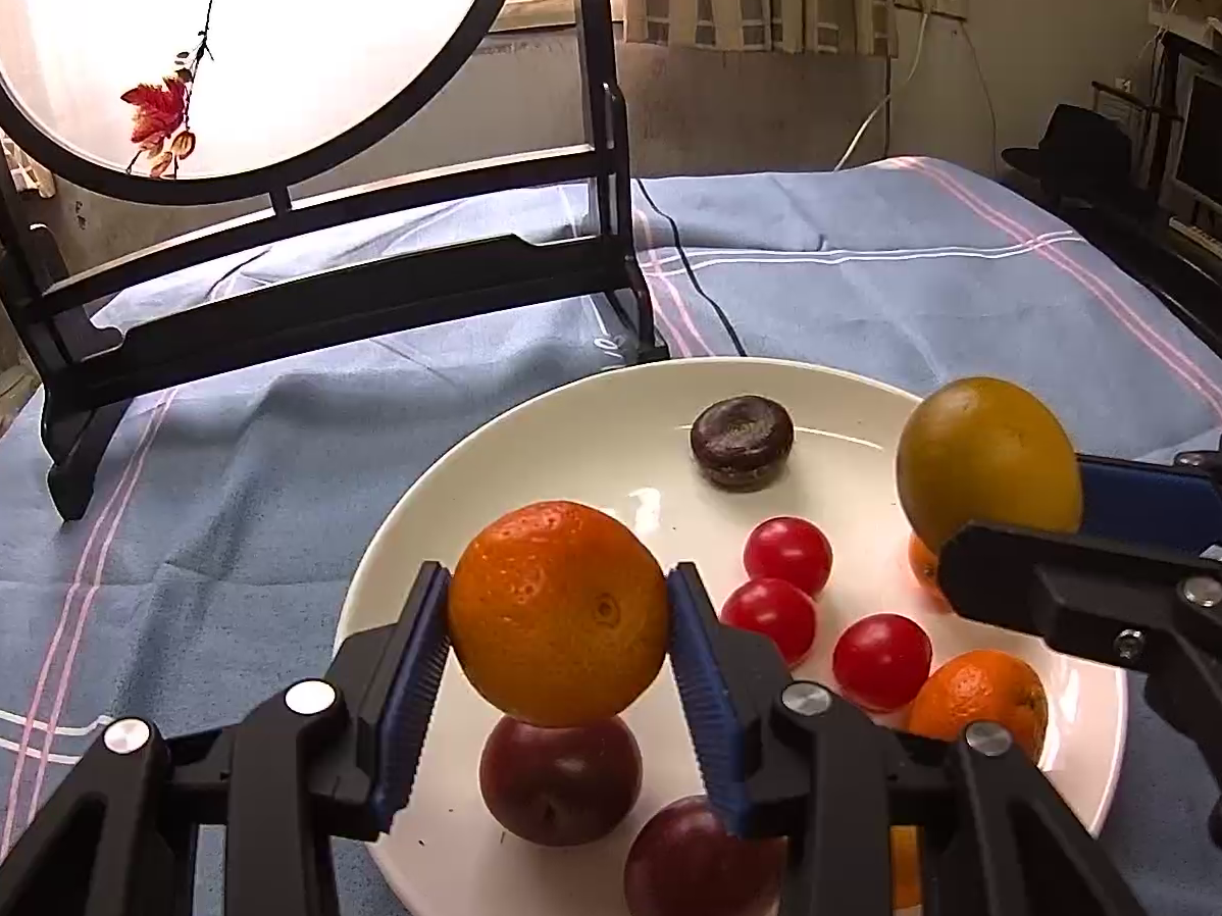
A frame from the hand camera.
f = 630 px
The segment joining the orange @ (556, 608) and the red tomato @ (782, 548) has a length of 118 millimeters.
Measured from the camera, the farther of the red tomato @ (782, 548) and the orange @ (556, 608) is the red tomato.
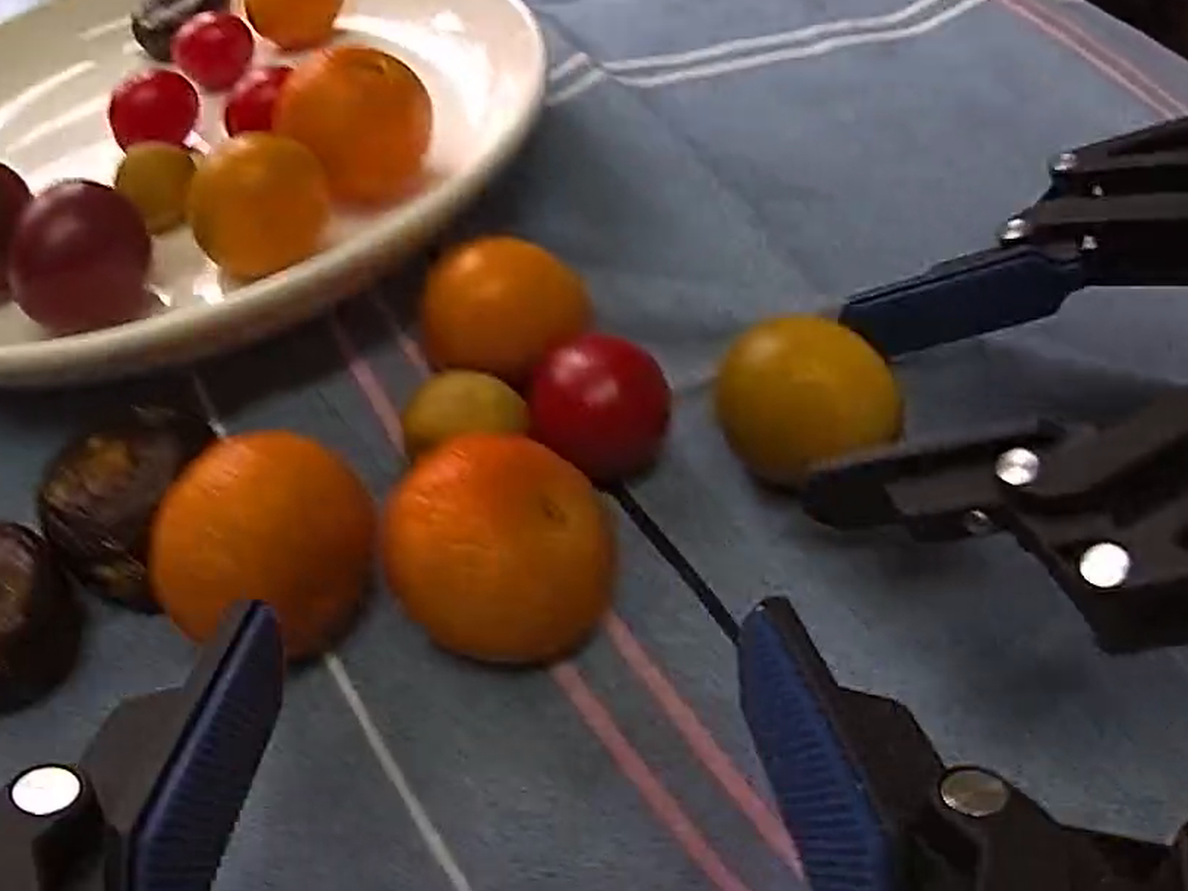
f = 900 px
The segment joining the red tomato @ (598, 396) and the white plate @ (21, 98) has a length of 277 millimeters.
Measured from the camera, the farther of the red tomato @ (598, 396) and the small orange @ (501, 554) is the red tomato.
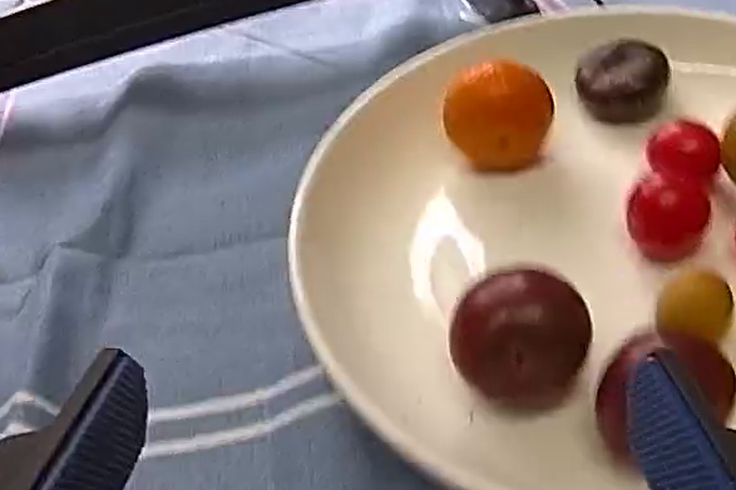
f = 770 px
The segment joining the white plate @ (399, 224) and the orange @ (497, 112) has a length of 60 millimeters.
